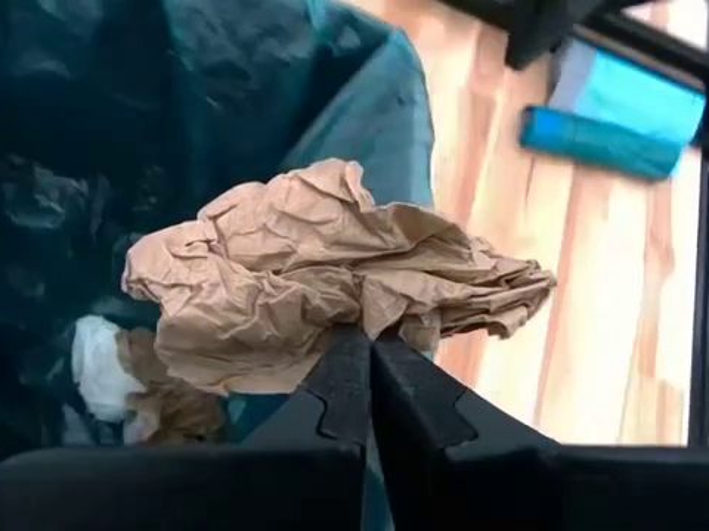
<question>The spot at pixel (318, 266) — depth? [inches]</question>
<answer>Depth: 4.6 inches.</answer>
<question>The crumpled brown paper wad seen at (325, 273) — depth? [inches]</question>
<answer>Depth: 4.5 inches.</answer>
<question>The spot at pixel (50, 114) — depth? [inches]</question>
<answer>Depth: 6.7 inches.</answer>
